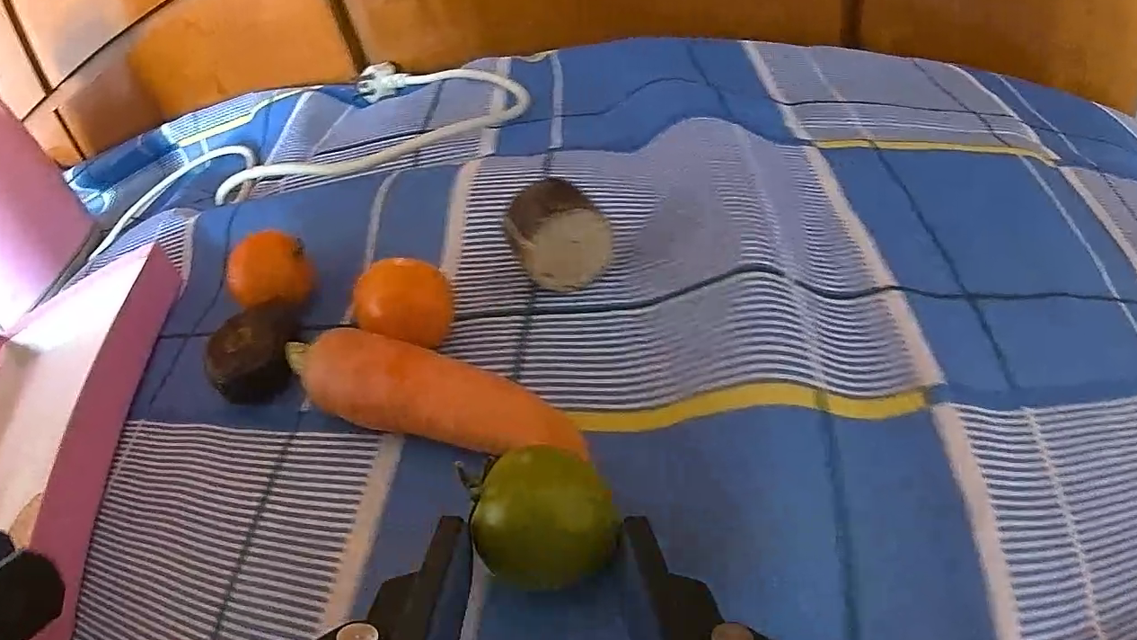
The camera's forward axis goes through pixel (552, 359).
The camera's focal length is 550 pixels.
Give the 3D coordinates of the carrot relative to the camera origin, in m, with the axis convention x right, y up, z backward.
[-0.050, 0.002, -0.155]
